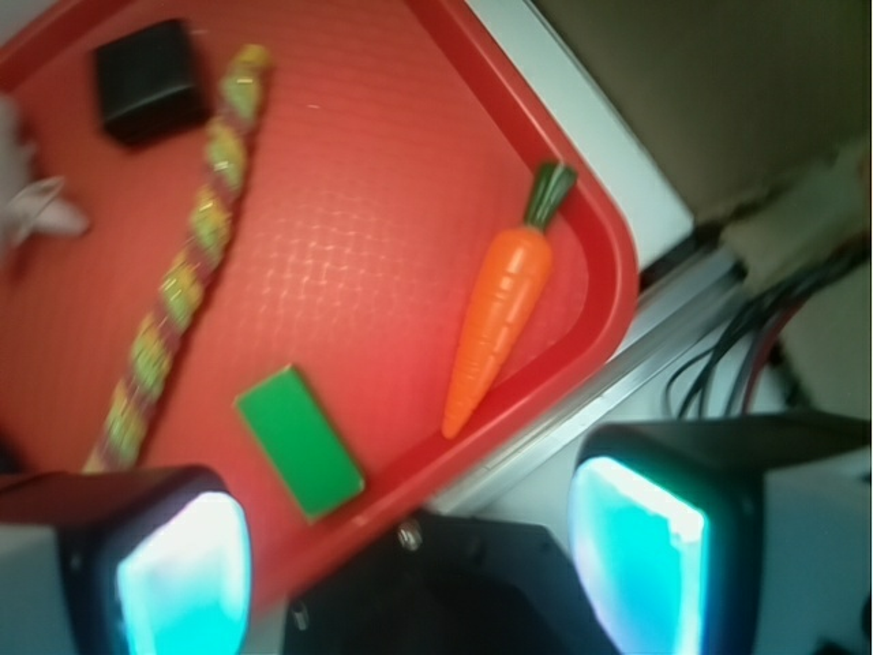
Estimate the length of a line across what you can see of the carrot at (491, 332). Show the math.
True size ~ 13.0 cm
Endpoints: (451, 436), (557, 161)
Apparent size = sqrt((557 - 451)**2 + (436 - 161)**2) = 295 px
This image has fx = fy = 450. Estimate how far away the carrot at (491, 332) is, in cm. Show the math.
Depth = focal length * true size / apparent size = 450 * 13.0 / 295 = 19.8 cm
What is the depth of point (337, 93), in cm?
21.4
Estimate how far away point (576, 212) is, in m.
0.211
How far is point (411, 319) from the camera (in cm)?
21.1
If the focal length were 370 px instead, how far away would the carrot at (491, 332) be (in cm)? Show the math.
Depth = focal length * true size / apparent size = 370 * 13.0 / 295 = 16.3 cm
